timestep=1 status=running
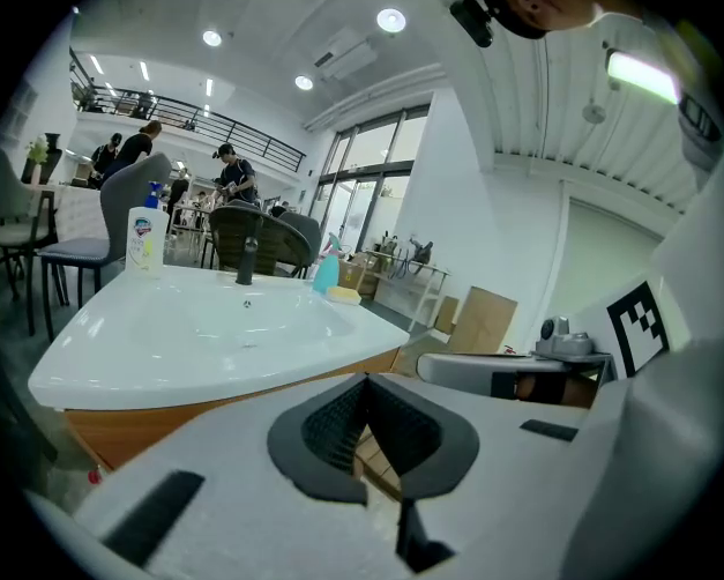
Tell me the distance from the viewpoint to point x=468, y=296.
6.8 feet.
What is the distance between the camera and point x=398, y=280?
7.7 feet.
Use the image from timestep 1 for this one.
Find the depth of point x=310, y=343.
0.9 feet.
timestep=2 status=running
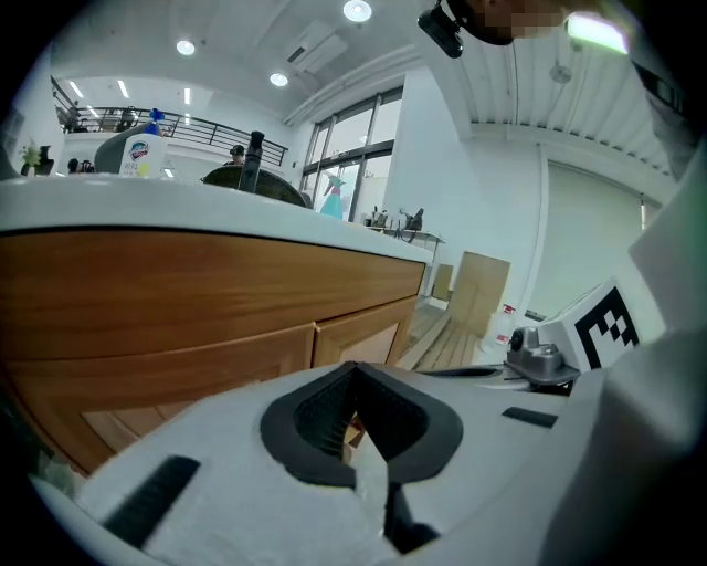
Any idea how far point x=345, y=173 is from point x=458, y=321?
13.0 feet.
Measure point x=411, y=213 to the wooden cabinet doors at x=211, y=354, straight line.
9.1 feet.
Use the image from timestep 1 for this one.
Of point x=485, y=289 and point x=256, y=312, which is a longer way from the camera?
Point x=485, y=289.
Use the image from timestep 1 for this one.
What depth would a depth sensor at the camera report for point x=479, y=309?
6.4 feet.
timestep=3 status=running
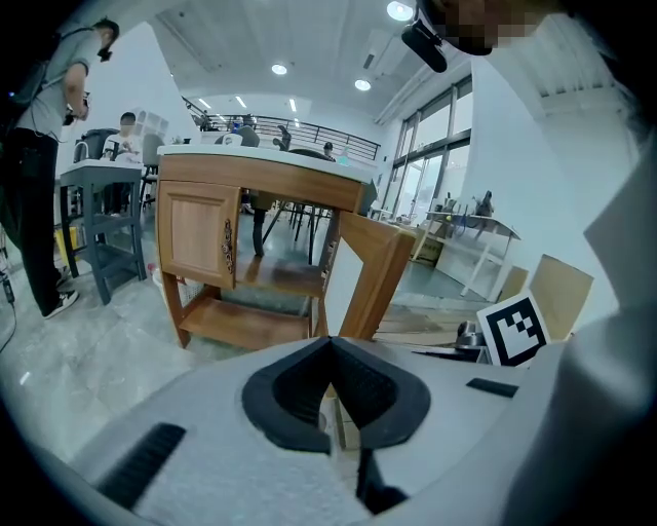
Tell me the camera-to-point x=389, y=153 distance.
16.1 feet.
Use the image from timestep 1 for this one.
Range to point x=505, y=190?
5.7 feet.
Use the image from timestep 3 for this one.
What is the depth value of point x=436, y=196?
9.2 feet.
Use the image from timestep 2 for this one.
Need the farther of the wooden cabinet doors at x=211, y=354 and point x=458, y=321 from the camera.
Point x=458, y=321.
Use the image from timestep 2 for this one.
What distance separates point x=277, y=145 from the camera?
15.3 feet.
